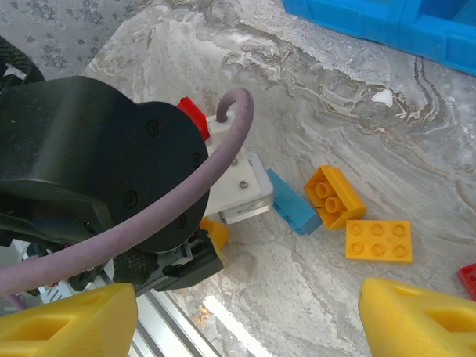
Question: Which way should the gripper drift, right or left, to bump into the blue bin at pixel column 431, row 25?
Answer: Right.

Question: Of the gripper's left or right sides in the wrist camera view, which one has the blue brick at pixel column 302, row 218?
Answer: Right.

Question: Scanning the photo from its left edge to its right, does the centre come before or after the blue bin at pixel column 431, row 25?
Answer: Before.

